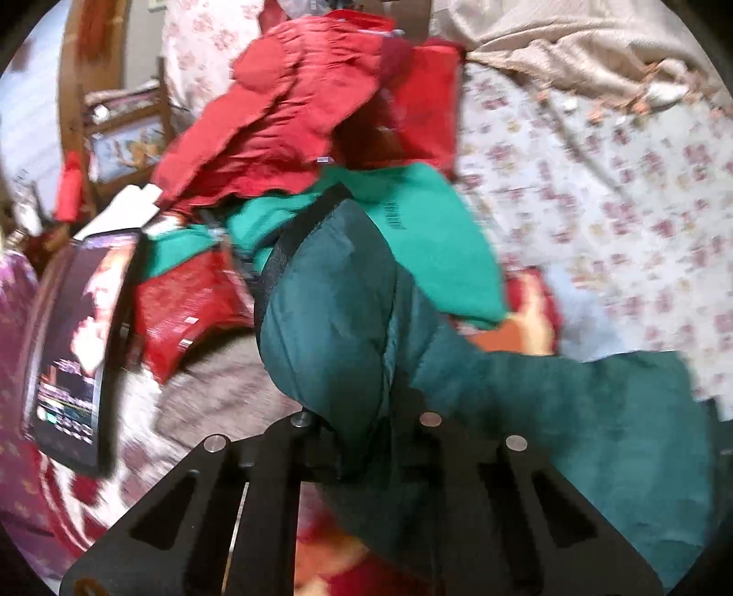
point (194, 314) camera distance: 0.13 m
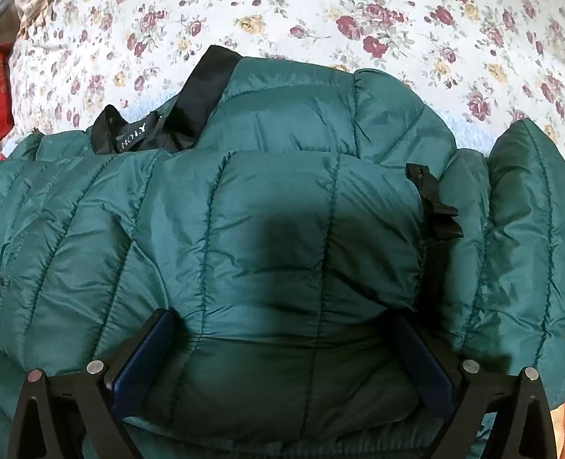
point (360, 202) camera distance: 0.10 m
